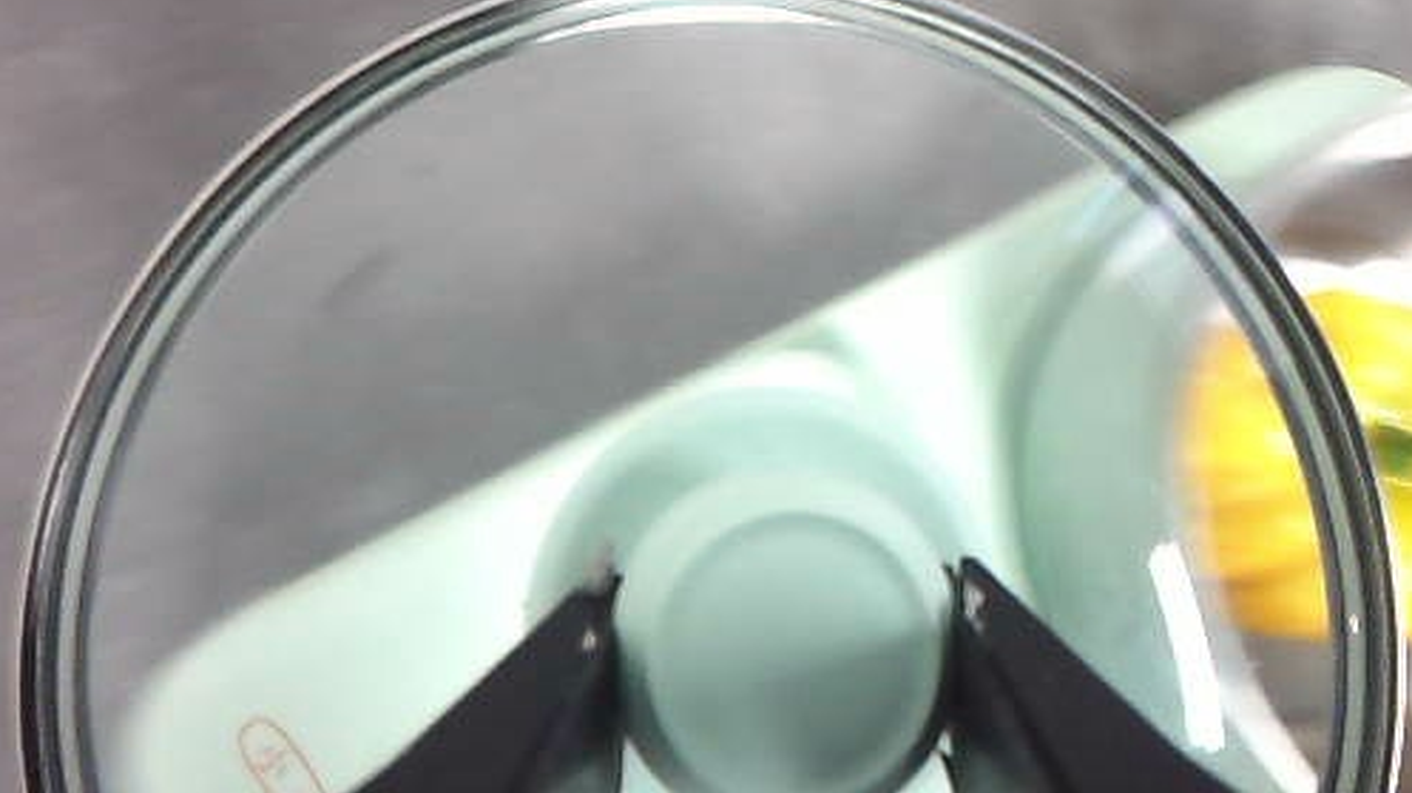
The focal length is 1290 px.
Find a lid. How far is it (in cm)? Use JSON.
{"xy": [768, 294], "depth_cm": 35.2}
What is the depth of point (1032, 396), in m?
0.287
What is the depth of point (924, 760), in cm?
10.4
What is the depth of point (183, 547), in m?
0.327
